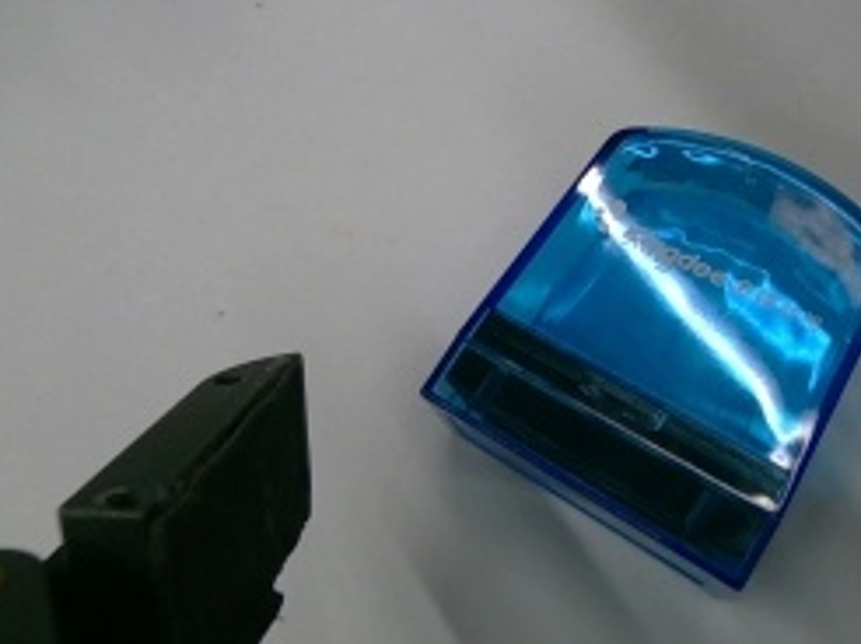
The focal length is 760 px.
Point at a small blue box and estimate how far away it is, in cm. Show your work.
Pixel: (642, 372)
Edge pixels: (572, 503), (785, 161)
Size in pixels = √((785 − 572)² + (503 − 161)²) = 403 px
True size ≈ 6.0 cm
Depth = focal length × true size ÷ size in pixels = 760 × 6.0 ÷ 403 = 11.3 cm
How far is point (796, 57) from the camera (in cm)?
14.3
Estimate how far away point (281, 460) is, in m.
0.084
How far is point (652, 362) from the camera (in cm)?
10.7
